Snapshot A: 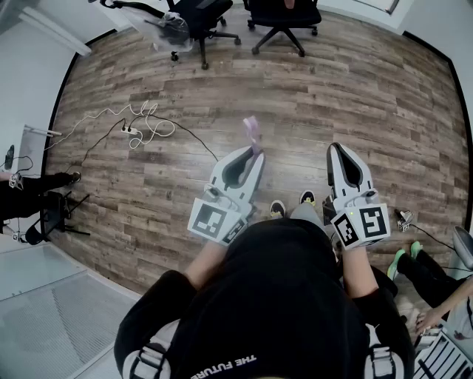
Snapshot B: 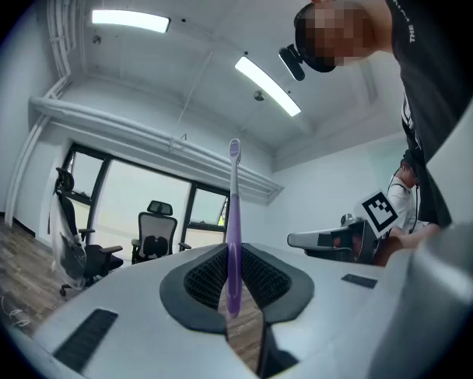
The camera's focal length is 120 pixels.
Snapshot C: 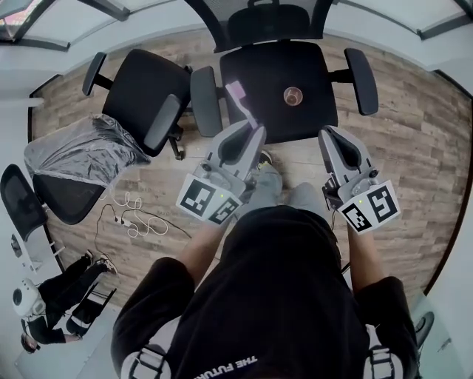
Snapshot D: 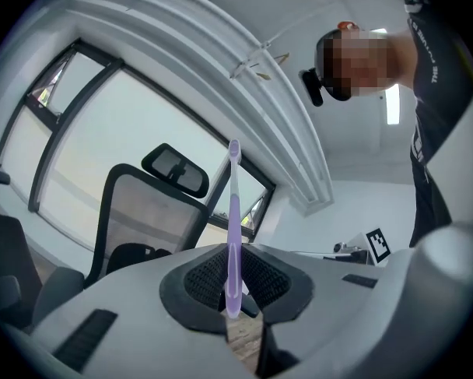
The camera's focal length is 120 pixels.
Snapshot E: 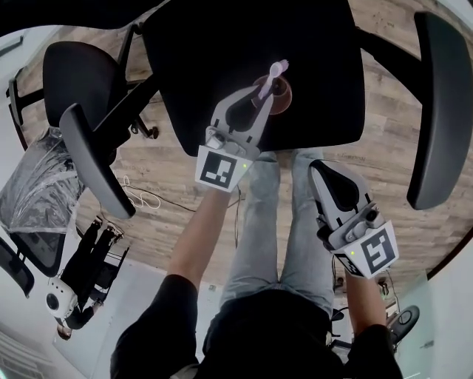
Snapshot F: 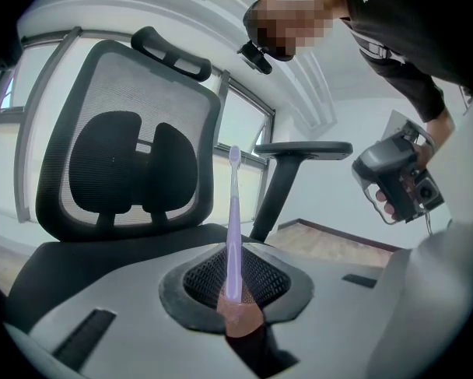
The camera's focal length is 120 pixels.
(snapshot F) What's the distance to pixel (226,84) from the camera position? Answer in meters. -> 1.00
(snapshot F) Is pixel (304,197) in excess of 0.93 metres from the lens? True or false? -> True
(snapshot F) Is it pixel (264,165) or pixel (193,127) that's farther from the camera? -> pixel (264,165)
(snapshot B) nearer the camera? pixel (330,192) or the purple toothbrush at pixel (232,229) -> purple toothbrush at pixel (232,229)
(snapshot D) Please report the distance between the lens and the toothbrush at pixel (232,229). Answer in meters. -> 0.11
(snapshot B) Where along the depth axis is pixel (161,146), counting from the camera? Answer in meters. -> 1.57
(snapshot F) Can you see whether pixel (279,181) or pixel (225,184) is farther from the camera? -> pixel (225,184)
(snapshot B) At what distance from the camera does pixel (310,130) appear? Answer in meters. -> 2.34
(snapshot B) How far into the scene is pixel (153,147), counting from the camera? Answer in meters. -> 1.66
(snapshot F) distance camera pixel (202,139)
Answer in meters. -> 0.39
